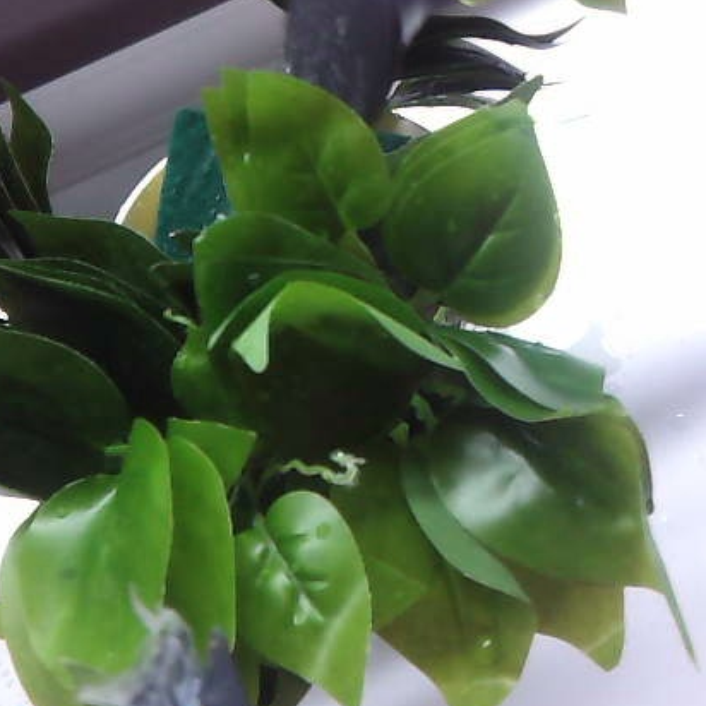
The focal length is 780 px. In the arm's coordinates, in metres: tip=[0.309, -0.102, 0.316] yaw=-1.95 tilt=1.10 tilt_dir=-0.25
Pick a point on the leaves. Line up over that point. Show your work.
Leaves: pixel (292, 348)
Spot straight below the gripper: below the picture
Gap right in the picture ≈ 0.003 m
Gap up in the picture ≈ 0.077 m
Picture right, in the arm's axes = (cos(yaw), sin(yaw)) = (cos(-1.95), sin(-1.95)) = (-0.370, -0.929)
Picture up, in the arm's axes = (-sin(yaw), cos(yaw)) = (0.929, -0.370)
Move = gap right * picture right + gap up * picture up = 0.003 * (-0.370, -0.929) + 0.077 * (0.929, -0.370) = (0.070, -0.031) m
Goal = tip + move = (0.309, -0.102) + (0.070, -0.031) = (0.379, -0.133) m
Distance to move = sqrt(0.070^2 + (-0.031)^2) = 0.077 m
Already lined up (within 0.02 m)? 0.077 >= 0.02, so no
